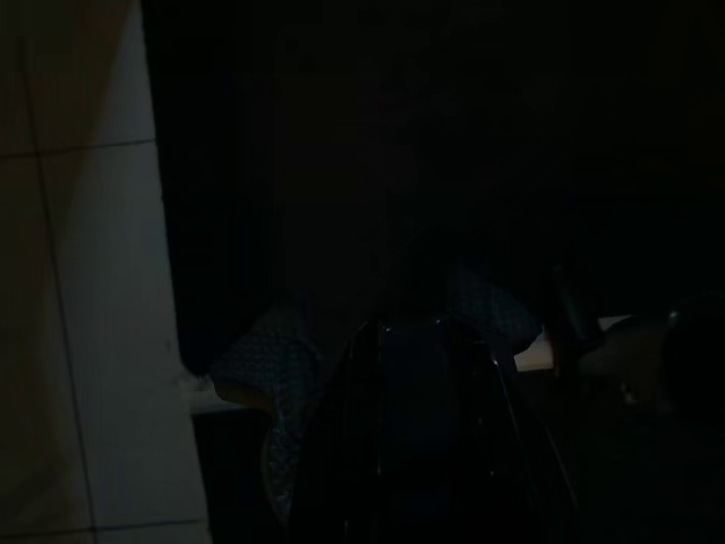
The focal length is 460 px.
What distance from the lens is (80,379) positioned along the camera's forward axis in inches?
27.42

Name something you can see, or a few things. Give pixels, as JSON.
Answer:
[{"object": "pale tiled floor strip", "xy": [79, 283]}]

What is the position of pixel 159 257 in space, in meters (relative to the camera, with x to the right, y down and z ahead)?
(-0.291, -0.019, 0.653)

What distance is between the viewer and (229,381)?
113 mm

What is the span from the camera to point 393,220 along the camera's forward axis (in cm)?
62.5

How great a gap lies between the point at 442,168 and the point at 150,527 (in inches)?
27.55

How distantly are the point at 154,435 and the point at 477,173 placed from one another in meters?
0.603

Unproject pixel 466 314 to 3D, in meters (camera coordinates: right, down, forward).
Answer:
(0.026, 0.011, 0.121)

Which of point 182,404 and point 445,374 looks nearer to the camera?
point 445,374

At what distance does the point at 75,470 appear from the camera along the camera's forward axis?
721 mm

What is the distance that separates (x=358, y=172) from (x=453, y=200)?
0.434 ft

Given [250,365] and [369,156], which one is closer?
[250,365]

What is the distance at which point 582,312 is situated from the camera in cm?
57.9

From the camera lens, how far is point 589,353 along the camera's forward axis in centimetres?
54.2

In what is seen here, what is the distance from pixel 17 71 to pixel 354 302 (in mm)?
562

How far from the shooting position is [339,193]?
62.4 centimetres

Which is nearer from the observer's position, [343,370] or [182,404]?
[343,370]

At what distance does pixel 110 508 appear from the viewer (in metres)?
0.722
